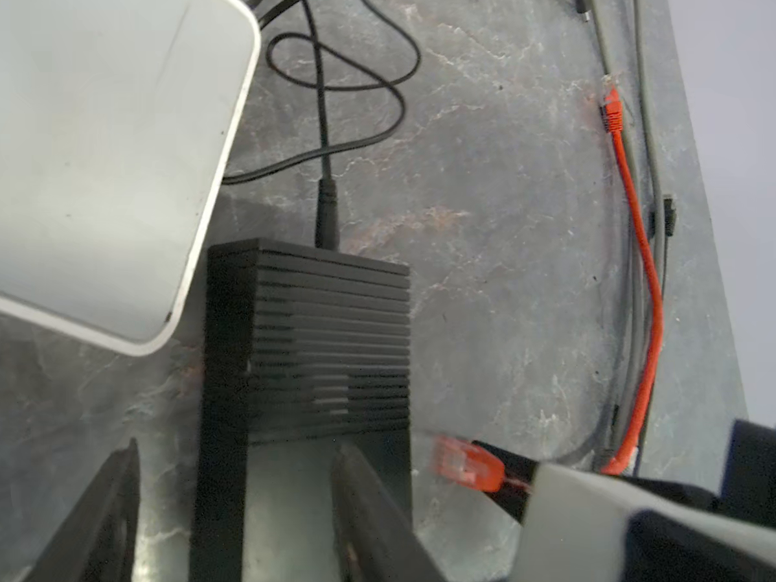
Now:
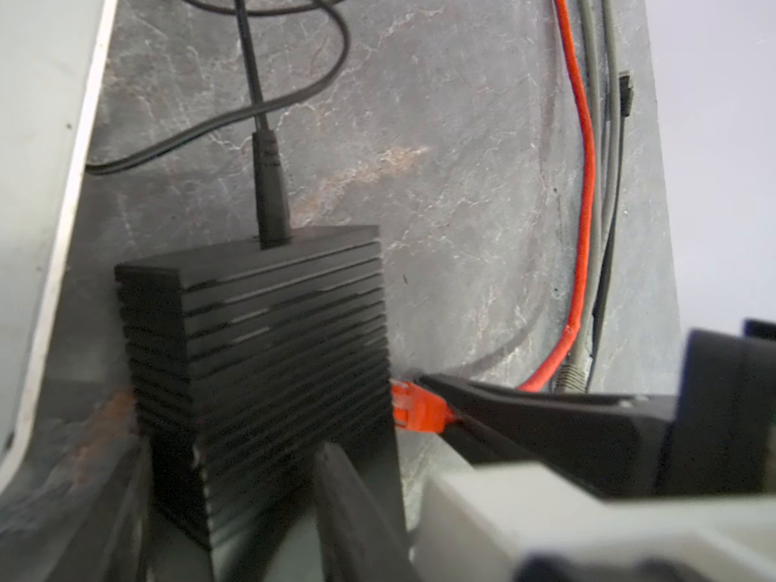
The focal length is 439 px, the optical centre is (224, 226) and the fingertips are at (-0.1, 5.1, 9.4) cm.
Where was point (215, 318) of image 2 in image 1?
[279, 278]
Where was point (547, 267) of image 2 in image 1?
[586, 348]
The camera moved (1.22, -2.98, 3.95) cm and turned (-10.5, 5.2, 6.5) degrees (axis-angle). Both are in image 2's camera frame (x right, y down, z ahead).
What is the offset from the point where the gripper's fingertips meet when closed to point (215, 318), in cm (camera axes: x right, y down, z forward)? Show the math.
Match in image 1: (279, 278)
Lens distortion: small
Without the rotation = (279, 278) rotated by (10.5, -5.2, -6.5) degrees = (240, 193)
Disparity in y = 193 - 318 = -125 px
Pixels from centre = 193 - 226 = -33 px
Depth = (focal length * move down - pixels from centre * move ahead) / disparity = (439 * (-2.98) - (-33) * 3.95) / (-125) = (-1308.22 - (-130.35)) / (-125) = -1177.87 / (-125) = 9.4 cm
Right of the camera = (x - centre x) * depth / focal length = (215 - 224) * 9.4 / 439 = -0.2 cm
Down from the camera = (y - centre y) * depth / focal length = (318 - 226) * 9.4 / 439 = 2.0 cm
From the fingertips = (right, down, depth) - fingertips = (-0.2, 2.0, 9.4) - (-0.1, 5.1, 9.4) = (-0.1, -3.1, 0.0) cm
Is that point where the fingertips would close? no
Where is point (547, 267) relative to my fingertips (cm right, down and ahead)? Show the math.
Match in image 1: (586, 348)
Lens distortion: small, but non-square pixels can throw off triangulation
Estimated depth: about 26.6 cm
Right of the camera: about 19.5 cm
Down from the camera: about 2.3 cm
From the fingertips = (right, down, depth) - fingertips = (19.5, 2.3, 26.6) - (-0.1, 5.1, 9.4) = (19.6, -2.8, 17.2) cm
Is that point where the fingertips would close? no
